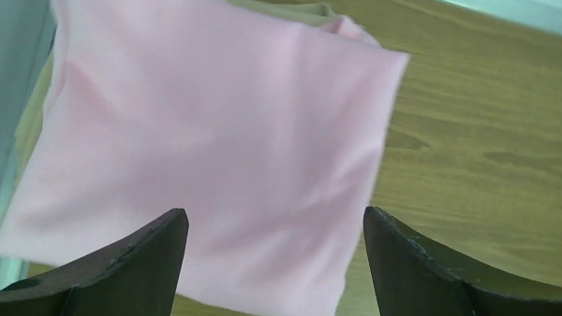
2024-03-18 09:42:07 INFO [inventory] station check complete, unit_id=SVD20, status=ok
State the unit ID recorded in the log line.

SVD20

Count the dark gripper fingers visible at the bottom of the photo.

Two

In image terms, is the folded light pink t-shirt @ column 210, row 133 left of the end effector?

Yes

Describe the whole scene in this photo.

A light pink piece of fabric lies spread over a brown wood-grain surface, with some beige or olive fabric showing at its edges. Two black gripper fingers reach in from the bottom, and pale bluish-green strips are visible at the left side and the upper right corner.

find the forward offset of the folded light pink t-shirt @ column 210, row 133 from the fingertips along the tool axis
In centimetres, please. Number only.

9.7

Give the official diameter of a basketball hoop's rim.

18 inches (about 46 cm)

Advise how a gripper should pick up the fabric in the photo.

Pinch it gently by an edge or corner and lift slowly so it doesn't bunch up or drag.

